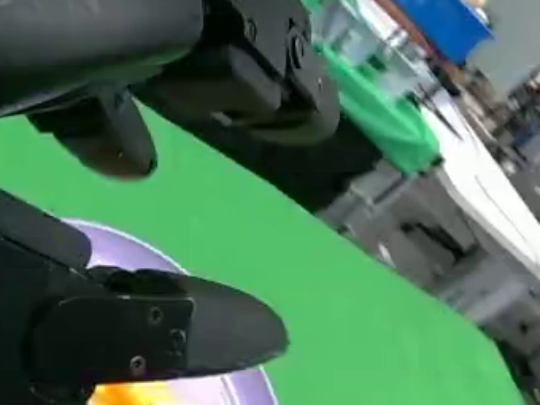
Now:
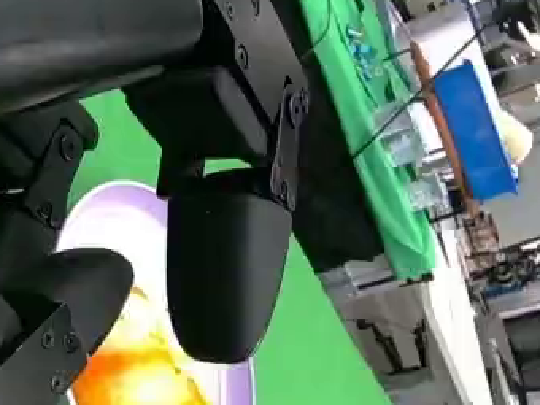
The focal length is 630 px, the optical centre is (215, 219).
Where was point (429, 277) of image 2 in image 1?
[440, 160]
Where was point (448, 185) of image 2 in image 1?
[425, 59]
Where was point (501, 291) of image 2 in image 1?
[527, 137]
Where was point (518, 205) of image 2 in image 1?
[499, 49]
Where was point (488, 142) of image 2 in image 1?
out of view
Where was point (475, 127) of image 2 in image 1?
out of view
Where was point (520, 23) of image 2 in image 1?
out of view
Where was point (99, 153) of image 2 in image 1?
out of view
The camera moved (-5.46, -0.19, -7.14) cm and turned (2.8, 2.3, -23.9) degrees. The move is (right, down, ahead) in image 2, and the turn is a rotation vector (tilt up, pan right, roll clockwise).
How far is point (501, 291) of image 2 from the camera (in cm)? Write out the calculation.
Same point in image 1: (527, 137)
Lens distortion: small
With the camera's turn undone = (527, 137) rotated by (-2.8, -2.3, 23.9) degrees = (497, 294)
Shift in x = 497 - 501 = -4 px, too small to triangulate
Estimated depth: about 428.5 cm
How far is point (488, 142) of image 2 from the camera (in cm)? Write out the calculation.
Same point in image 1: out of view, so can't triangulate
Estimated depth: about 103.8 cm
